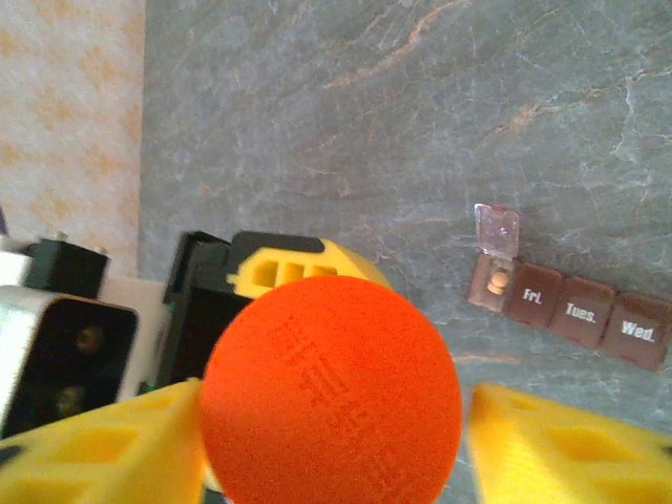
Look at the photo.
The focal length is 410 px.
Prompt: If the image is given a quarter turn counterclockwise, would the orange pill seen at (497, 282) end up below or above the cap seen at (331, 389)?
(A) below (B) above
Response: B

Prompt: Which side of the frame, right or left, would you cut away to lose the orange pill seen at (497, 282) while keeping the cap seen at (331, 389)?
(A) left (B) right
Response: B

